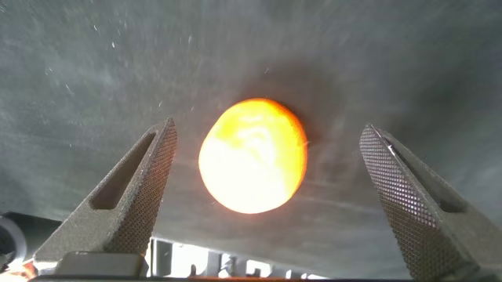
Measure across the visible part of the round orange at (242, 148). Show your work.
Actual size ≈ 6.9 cm
Edge pixels: (211, 129), (300, 185)
Size in the image = √((300 − 211)² + (185 − 129)²) = 105 px
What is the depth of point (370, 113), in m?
0.18
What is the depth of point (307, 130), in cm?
20.2
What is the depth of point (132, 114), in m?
0.23
